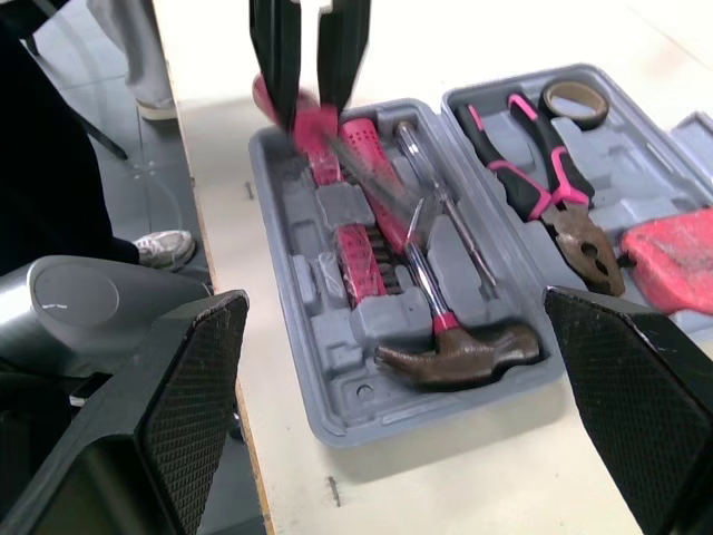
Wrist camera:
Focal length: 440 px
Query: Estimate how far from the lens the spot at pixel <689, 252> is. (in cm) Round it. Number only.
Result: 21
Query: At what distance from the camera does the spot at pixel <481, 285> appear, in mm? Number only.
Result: 221
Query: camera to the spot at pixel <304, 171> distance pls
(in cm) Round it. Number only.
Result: 27
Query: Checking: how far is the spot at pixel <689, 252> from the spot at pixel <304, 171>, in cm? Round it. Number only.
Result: 21
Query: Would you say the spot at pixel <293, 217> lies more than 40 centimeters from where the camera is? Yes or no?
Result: no
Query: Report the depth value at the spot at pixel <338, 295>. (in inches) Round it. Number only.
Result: 9
